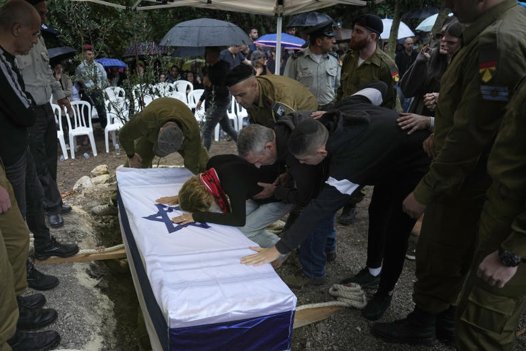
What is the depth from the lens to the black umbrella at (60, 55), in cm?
570.3
